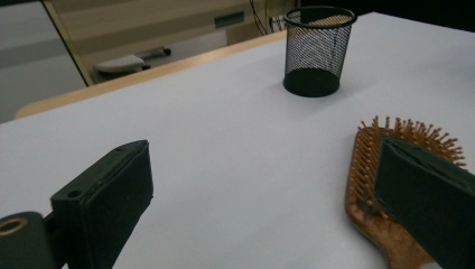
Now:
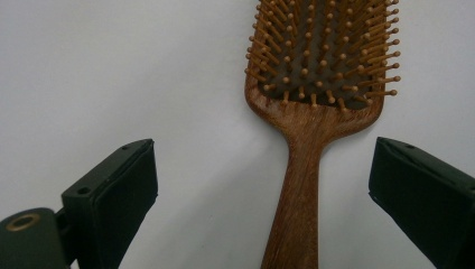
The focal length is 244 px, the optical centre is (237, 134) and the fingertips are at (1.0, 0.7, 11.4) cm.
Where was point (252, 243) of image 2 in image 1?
out of view
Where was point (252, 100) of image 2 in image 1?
[351, 212]
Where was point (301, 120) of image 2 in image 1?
[397, 236]
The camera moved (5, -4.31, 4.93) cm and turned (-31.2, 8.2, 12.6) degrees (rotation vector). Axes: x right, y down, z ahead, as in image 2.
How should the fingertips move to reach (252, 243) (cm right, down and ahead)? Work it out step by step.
Match in image 1: out of view, so can't triangulate
Depth by eye ≈ 13.6 cm
Right of the camera = (x - centre x) · depth / focal length = (252 - 237) · 13.6 / 244 = 0.8 cm
Down from the camera = (y - centre y) · depth / focal length = (243 - 134) · 13.6 / 244 = 6.1 cm
Offset = (right, down, depth) - fingertips = (0.8, 6.1, 13.6) - (1.0, 0.7, 11.4) = (-0.2, 5.4, 2.2) cm
If I closed now, would that point be between the fingertips? no
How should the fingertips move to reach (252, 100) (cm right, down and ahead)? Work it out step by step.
Match in image 1: (351, 212)
Lens distortion: small
Without the rotation = (351, 212) rotated by (31.2, -8.2, -12.6) degrees = (310, 54)
Shift in x = 310 - 252 = 58 px
Pixels from centre = 310 - 237 = 73 px
Depth = (focal length · move right - pixels from centre · move ahead) / shift = (244 · 5 - 73 · 4.93) / 58 = (1220 - 359.89) / 58 = 860.11 / 58 = 14.8 cm
Right of the camera = (x - centre x) · depth / focal length = (252 - 237) · 14.8 / 244 = 0.9 cm
Down from the camera = (y - centre y) · depth / focal length = (100 - 134) · 14.8 / 244 = -2.1 cm
Offset = (right, down, depth) - fingertips = (0.9, -2.1, 14.8) - (1.0, 0.7, 11.4) = (-0.1, -2.8, 3.4) cm
If I closed now, would that point be between the fingertips? no
